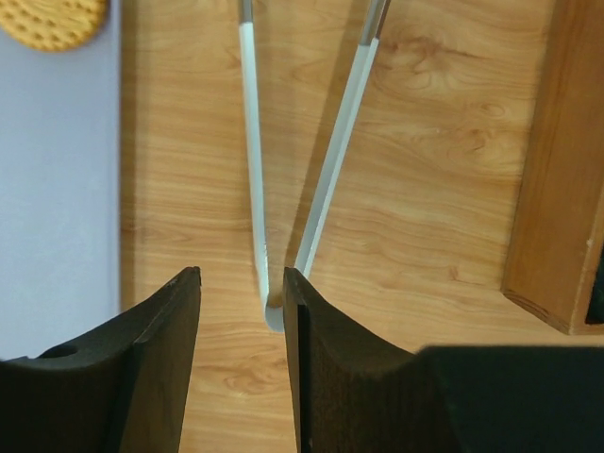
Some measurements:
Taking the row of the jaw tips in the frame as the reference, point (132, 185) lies above it.
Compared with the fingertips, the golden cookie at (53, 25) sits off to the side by 3.2 in left.
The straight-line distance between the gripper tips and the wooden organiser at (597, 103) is 7.0 in.
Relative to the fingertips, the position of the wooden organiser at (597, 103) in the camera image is higher.
